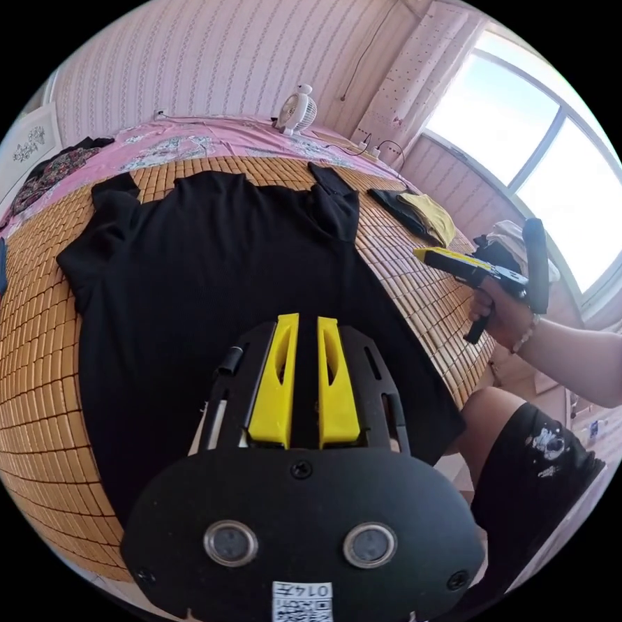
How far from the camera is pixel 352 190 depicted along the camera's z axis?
654 millimetres

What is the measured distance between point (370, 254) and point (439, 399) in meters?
0.353

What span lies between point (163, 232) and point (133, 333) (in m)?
0.209

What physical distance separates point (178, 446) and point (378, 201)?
0.902 meters

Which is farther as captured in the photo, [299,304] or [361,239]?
[361,239]

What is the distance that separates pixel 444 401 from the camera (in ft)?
0.973

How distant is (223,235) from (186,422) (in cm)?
31.9

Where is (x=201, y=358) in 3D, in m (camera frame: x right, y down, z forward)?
(-0.139, 0.059, 0.221)

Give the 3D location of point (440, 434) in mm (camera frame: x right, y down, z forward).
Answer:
(234, 220, 265)

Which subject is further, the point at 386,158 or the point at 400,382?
the point at 386,158

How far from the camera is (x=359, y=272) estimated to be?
393mm

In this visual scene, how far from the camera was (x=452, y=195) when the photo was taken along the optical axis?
4.657 feet

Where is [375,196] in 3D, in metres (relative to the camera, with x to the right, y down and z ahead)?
(0.263, -0.463, 0.694)

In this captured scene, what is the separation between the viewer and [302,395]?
0.239 meters

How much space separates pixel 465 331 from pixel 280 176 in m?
0.738

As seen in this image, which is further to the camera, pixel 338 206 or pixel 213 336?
pixel 338 206

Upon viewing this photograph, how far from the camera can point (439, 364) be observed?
1.143ft

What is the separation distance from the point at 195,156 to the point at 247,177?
0.298 metres

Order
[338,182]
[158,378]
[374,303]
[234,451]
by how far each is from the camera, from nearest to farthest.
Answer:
[234,451]
[158,378]
[374,303]
[338,182]

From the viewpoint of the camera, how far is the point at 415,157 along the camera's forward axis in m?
1.531

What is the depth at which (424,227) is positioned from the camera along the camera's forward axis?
62.7 cm

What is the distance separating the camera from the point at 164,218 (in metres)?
0.312

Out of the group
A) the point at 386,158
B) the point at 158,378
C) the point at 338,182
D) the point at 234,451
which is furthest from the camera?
the point at 386,158
